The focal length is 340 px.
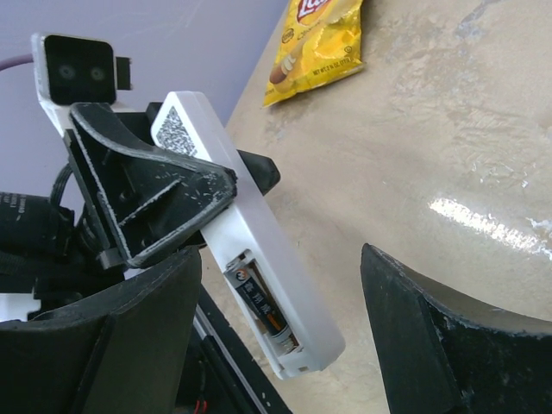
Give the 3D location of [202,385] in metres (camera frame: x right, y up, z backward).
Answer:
(-0.101, -0.217, -0.421)

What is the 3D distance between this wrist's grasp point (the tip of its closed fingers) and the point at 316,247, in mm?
237

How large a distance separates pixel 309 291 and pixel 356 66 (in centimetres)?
32.8

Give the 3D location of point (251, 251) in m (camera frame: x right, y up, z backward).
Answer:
(-0.014, -0.018, -0.153)

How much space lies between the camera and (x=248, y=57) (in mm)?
594

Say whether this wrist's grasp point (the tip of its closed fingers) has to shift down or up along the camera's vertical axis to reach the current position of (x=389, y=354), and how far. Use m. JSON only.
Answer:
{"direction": "down", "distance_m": 0.029}

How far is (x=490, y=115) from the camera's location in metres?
0.289

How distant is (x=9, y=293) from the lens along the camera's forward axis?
0.855 feet

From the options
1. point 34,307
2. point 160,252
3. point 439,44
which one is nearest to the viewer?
point 160,252

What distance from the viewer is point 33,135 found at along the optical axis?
1.570 feet

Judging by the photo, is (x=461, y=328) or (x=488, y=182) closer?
(x=461, y=328)

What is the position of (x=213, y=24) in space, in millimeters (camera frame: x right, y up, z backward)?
(-113, 306, -549)

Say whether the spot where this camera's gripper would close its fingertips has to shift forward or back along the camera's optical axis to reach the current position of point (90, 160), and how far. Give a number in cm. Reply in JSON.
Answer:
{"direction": "forward", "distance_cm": 3.7}

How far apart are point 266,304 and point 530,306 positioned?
0.199m

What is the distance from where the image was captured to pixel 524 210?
0.253 meters

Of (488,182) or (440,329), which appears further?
(488,182)

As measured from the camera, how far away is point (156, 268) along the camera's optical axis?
0.370 ft

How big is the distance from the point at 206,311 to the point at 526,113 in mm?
450

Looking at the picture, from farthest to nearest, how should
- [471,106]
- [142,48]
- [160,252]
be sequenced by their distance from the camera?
[142,48] → [471,106] → [160,252]

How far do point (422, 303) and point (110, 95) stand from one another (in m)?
0.237

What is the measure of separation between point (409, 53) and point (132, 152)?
323mm

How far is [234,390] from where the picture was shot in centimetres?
40.4

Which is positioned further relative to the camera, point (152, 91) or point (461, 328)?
point (152, 91)

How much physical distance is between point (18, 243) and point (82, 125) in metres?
0.106

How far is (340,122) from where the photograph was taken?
40.9 cm

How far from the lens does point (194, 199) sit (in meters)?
0.159

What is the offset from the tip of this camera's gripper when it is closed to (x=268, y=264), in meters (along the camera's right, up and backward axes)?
(-0.005, -0.005, 0.001)
